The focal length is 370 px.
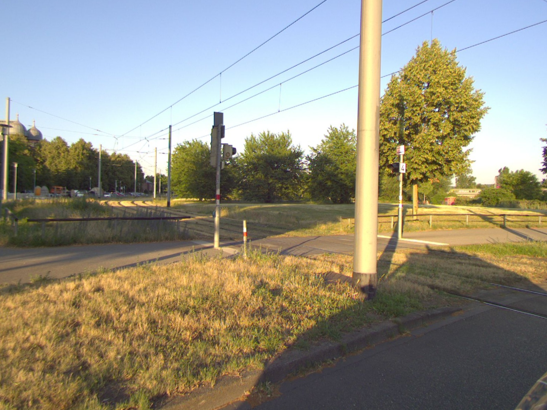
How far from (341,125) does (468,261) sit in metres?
40.1

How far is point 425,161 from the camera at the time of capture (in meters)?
19.9

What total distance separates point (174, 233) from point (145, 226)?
116 centimetres

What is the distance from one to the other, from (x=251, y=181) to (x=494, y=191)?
51538 millimetres

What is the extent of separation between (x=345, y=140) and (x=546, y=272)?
3986 centimetres

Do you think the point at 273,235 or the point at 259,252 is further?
the point at 273,235

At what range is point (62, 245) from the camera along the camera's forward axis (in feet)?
31.9

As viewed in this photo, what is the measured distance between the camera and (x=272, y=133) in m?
49.6

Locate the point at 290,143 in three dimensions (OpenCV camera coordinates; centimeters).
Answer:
(222, -810, 5073)

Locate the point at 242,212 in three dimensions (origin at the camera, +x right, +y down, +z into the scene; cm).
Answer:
(-241, 55, 2811)

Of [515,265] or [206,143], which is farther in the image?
[206,143]

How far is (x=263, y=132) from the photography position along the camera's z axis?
4843 centimetres

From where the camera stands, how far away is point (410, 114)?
1963 centimetres

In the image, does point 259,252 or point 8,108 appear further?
point 8,108

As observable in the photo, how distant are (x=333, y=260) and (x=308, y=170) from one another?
130 ft

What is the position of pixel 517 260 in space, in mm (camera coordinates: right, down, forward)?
(6279, 1372, 9886)

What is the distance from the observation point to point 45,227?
1148cm

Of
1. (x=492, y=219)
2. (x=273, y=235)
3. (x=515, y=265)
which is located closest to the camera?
(x=515, y=265)

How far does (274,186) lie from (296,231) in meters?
32.6

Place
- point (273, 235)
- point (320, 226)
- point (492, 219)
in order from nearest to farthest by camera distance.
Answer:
point (273, 235), point (320, 226), point (492, 219)

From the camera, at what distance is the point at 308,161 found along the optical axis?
47.3m

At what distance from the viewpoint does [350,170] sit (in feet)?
148

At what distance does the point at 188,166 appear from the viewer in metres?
50.2
